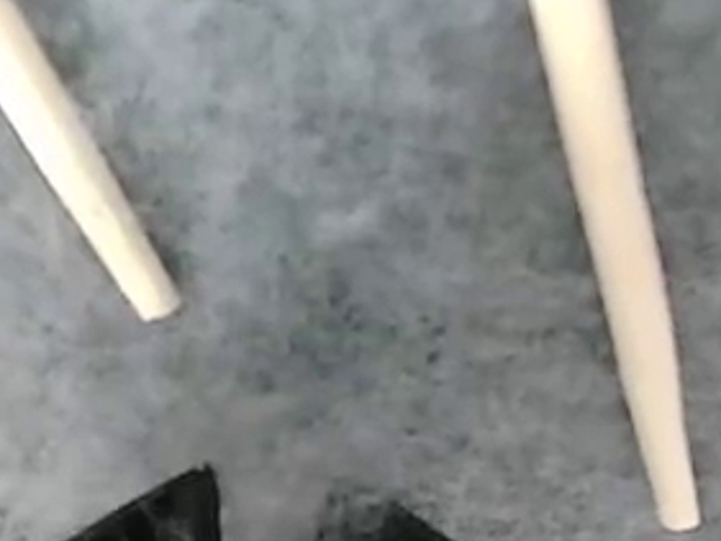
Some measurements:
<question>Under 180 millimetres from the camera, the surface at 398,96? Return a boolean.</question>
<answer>True</answer>
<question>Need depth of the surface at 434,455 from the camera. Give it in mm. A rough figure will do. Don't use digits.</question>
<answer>One hundred twenty-nine millimetres.</answer>
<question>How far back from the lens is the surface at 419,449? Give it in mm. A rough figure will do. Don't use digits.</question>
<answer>One hundred twenty-nine millimetres.</answer>
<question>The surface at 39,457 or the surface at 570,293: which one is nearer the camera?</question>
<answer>The surface at 570,293.</answer>
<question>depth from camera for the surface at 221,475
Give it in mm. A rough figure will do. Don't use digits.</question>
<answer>One hundred thirty-five millimetres.</answer>
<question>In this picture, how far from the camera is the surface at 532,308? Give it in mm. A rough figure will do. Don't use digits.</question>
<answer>One hundred eighteen millimetres.</answer>
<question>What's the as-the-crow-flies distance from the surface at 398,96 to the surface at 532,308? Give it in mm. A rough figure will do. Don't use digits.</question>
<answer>Twenty-seven millimetres.</answer>
